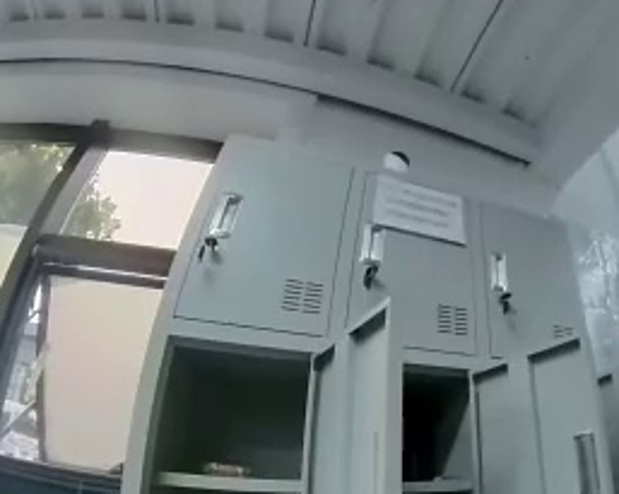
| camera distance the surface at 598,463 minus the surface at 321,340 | -33.7 cm |
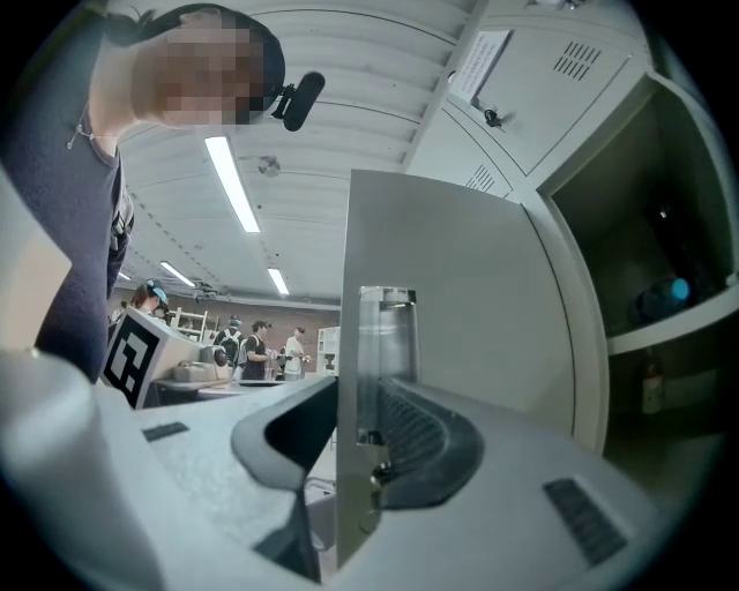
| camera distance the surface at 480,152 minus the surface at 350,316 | 13.2 cm |
